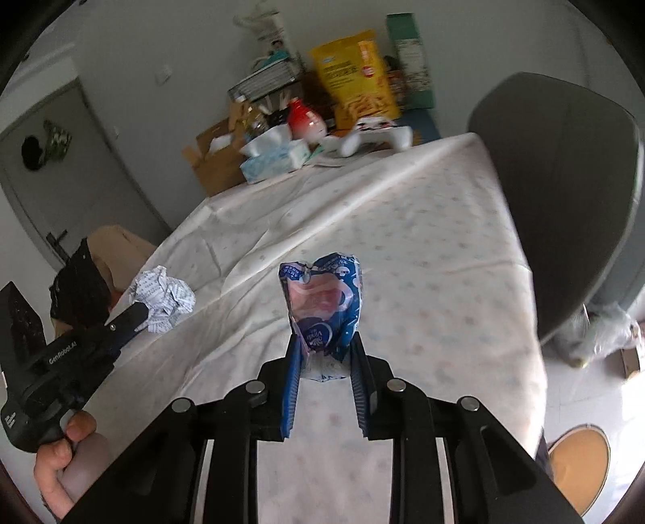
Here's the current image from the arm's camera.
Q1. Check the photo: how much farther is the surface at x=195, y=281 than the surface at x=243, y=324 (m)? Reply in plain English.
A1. Measured from the camera, the surface at x=195, y=281 sits behind the surface at x=243, y=324 by 0.095 m.

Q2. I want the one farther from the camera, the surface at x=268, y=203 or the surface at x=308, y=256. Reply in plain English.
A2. When the surface at x=268, y=203 and the surface at x=308, y=256 are compared by camera distance, the farther is the surface at x=268, y=203.

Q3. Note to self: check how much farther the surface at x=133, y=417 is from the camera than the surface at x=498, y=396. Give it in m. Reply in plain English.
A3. Measured from the camera, the surface at x=133, y=417 sits behind the surface at x=498, y=396 by 0.083 m.

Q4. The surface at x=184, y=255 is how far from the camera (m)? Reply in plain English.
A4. Measured from the camera, the surface at x=184, y=255 is 0.423 m away.

